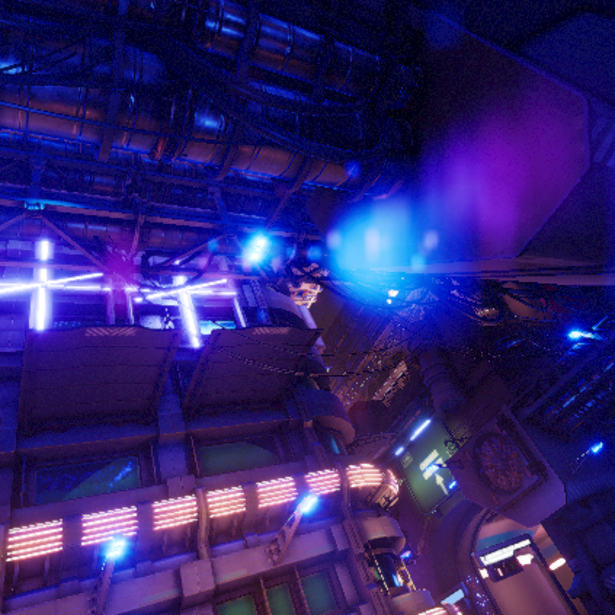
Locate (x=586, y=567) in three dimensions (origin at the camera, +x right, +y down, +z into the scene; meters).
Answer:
(17.52, 16.04, 31.74)

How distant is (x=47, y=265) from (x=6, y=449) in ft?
18.6

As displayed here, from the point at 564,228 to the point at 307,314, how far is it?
72.7ft

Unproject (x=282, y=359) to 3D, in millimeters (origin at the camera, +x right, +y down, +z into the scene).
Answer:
(-919, 1788, 17323)

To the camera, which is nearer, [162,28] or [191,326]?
[162,28]

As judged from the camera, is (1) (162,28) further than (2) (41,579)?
No

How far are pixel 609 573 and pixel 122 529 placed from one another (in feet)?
96.1

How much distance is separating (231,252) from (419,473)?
36.8 meters

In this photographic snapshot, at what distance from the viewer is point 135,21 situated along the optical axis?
663cm

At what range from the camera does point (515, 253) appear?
299 inches

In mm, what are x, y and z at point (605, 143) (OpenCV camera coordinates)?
(4540, -2536, 6903)

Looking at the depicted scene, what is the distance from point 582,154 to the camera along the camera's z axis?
261 inches

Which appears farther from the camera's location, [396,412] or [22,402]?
[396,412]

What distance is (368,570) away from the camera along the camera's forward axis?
624 inches

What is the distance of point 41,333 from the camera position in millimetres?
12166

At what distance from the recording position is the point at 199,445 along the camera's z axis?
17.2 metres

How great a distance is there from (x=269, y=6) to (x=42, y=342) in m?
10.1

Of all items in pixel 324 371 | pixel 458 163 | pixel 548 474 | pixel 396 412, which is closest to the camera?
pixel 458 163

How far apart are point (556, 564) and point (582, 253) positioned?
295 feet

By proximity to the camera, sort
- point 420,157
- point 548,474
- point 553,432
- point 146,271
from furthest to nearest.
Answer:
point 553,432 > point 548,474 > point 146,271 > point 420,157

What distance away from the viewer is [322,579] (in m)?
16.0

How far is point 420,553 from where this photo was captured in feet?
150

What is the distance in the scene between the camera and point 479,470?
33095 mm
